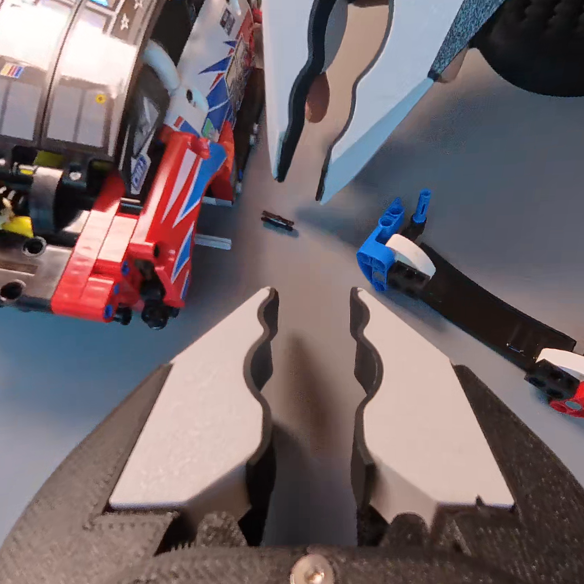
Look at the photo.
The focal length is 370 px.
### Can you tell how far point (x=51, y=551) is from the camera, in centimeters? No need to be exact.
6 cm

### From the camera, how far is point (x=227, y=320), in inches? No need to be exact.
4 in

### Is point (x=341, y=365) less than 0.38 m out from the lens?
yes

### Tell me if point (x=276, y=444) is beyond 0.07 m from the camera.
yes

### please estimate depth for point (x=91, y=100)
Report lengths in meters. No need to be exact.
0.13 m

